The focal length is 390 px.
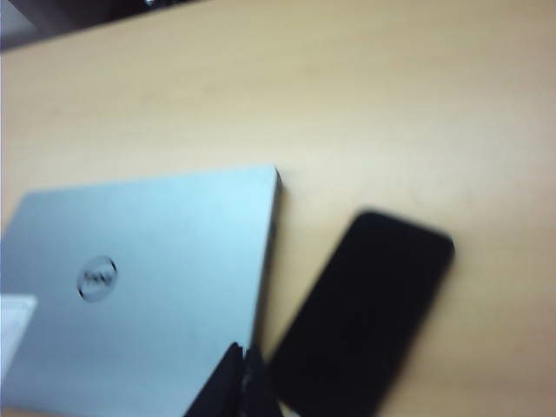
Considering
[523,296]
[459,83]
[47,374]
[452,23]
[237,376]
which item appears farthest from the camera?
[452,23]

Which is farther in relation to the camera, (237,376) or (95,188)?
(95,188)

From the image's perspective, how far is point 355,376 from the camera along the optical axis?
26.0 centimetres

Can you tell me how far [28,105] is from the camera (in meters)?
0.64

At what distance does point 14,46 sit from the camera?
6.108 ft

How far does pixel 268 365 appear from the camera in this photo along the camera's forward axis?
11.15 inches

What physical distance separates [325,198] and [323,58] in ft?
0.64

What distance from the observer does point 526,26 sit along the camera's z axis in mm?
387

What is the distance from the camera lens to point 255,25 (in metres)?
0.55

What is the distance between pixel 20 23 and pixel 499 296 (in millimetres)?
2177

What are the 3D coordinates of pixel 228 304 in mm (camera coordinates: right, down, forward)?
(-43, 76, 310)

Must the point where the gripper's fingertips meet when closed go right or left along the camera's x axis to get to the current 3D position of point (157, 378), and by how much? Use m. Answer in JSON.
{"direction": "left", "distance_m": 0.085}

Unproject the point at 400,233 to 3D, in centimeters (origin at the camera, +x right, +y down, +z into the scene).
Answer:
(9.0, 2.0, 30.3)

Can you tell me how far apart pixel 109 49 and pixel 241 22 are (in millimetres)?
245

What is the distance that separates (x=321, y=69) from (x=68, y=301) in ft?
1.17

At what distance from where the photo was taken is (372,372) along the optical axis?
0.26 meters

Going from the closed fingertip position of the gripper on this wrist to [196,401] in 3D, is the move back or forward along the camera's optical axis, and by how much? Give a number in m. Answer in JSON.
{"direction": "back", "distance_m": 0.017}

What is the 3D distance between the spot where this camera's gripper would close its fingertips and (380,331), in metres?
0.20

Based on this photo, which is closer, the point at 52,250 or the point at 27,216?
the point at 52,250

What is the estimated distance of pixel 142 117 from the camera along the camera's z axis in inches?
20.41

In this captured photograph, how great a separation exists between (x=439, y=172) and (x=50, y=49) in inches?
28.96

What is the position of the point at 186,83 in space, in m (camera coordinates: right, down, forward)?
(-0.129, -0.164, 0.528)

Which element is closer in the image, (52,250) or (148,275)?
(148,275)

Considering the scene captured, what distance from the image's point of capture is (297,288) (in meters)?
0.32

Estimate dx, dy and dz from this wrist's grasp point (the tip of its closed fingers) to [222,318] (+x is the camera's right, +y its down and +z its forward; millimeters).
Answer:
(-38, 49, 209)

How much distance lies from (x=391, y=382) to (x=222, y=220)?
189 mm

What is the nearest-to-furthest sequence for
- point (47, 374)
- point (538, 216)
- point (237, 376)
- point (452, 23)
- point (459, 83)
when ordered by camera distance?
point (237, 376)
point (538, 216)
point (47, 374)
point (459, 83)
point (452, 23)
